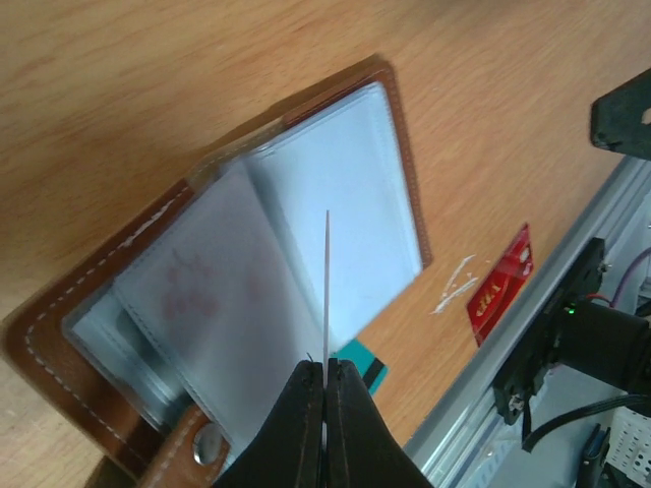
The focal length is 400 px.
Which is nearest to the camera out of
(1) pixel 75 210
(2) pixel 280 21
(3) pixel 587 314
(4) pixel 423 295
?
(1) pixel 75 210

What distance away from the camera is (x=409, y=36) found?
0.544 ft

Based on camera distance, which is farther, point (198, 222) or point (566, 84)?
point (566, 84)

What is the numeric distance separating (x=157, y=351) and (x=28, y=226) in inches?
1.79

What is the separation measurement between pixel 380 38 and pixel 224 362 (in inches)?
5.21

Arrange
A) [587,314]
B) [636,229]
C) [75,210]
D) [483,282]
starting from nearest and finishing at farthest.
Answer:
[75,210] < [483,282] < [587,314] < [636,229]

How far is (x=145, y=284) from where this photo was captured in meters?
0.091

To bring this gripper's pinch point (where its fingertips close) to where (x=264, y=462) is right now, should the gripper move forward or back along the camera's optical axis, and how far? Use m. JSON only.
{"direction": "back", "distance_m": 0.041}

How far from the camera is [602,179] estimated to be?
380mm

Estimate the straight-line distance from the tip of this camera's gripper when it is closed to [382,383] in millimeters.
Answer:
137

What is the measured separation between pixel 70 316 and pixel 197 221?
0.122 feet

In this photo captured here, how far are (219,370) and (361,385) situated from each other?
4.6 cm

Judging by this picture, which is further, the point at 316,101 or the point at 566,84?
the point at 566,84

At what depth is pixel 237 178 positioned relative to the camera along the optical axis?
0.119m

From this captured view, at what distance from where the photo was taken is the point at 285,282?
13.7cm

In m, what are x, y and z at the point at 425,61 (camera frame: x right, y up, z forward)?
(0.046, 0.080, 0.176)

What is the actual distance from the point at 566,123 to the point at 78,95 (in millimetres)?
312

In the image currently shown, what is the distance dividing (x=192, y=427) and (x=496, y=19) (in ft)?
0.744

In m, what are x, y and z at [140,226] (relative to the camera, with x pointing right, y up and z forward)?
(-0.044, 0.004, 0.097)

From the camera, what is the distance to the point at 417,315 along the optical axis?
22.6 centimetres

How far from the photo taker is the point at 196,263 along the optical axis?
104 mm

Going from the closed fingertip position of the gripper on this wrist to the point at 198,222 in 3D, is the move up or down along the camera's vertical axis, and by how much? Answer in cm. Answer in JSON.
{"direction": "up", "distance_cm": 3.9}

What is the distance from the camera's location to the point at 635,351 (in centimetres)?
30.8

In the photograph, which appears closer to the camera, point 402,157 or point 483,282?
point 402,157

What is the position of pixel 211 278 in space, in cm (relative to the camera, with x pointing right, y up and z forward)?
(-3.0, -1.0, 10.8)

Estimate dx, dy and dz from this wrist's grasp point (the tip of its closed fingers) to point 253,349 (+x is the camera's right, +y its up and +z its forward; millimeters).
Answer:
(-21, 1, 24)

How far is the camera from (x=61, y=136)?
0.321ft
